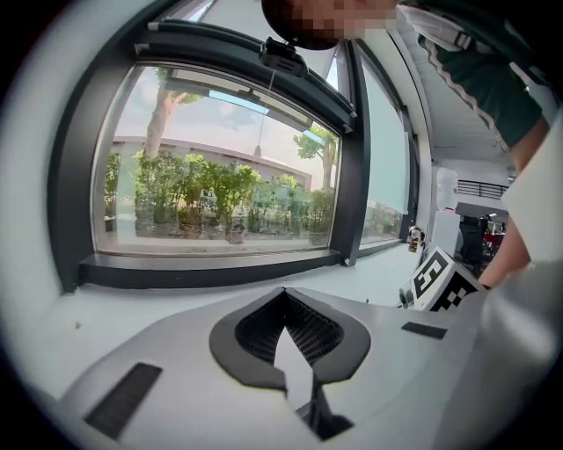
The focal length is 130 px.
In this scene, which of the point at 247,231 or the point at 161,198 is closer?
the point at 161,198

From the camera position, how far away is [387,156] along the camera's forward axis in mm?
931

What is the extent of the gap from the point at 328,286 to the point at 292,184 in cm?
37.5

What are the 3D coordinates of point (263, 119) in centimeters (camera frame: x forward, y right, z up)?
(37.3, -6.5, 34.4)

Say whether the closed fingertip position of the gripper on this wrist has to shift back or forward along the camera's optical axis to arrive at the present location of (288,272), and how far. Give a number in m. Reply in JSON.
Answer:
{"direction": "forward", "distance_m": 0.303}

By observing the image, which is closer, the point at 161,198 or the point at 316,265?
the point at 161,198

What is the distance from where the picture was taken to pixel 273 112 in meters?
0.381

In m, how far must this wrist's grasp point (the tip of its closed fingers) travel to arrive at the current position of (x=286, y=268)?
0.309

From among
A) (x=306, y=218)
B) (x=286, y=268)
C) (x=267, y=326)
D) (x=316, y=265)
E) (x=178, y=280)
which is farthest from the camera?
(x=306, y=218)

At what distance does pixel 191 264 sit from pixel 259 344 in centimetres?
30.1

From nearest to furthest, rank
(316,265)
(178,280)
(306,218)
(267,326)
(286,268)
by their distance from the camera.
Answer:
(267,326) → (178,280) → (286,268) → (316,265) → (306,218)

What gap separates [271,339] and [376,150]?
1194mm

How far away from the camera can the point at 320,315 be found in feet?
0.212

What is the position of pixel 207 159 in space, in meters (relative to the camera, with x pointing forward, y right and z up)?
(0.318, -0.210, 0.177)

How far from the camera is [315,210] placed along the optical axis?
56.0 centimetres

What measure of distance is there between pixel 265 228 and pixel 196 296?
0.285 m

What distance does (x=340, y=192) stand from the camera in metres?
0.579

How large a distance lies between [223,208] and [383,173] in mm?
1203

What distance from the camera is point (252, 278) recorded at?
0.346 metres

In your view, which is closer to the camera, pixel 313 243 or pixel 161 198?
pixel 161 198

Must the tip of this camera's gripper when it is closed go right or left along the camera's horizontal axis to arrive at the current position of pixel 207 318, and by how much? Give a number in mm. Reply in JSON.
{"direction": "left", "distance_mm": 50}

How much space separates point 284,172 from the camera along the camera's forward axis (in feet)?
1.484

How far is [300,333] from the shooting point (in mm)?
81

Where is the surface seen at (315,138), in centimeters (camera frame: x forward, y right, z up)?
(49.6, 13.6, 35.9)

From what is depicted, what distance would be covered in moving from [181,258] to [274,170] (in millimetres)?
390

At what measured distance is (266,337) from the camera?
75 mm

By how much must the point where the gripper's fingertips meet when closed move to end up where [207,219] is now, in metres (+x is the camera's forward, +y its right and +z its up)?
(0.239, -0.224, 0.065)
